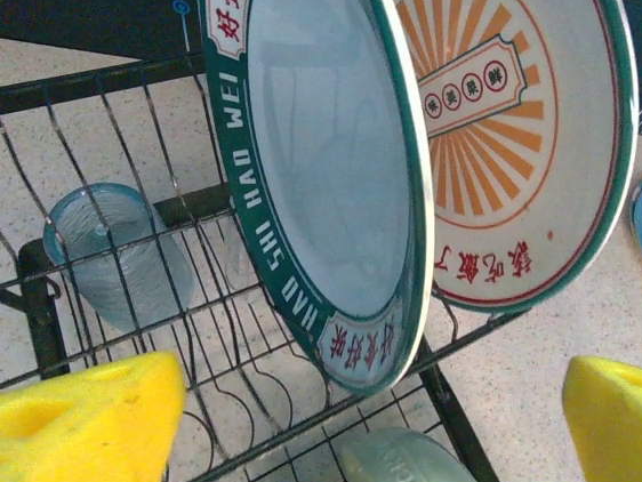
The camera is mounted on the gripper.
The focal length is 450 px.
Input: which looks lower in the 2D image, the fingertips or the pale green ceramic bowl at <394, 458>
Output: the pale green ceramic bowl at <394, 458>
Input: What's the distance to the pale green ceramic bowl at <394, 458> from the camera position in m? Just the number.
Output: 0.29
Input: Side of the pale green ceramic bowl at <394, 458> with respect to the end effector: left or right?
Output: right
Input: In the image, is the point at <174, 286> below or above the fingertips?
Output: above
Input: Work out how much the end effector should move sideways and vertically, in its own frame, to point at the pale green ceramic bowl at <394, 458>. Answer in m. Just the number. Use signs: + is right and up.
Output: 0.02, -0.20
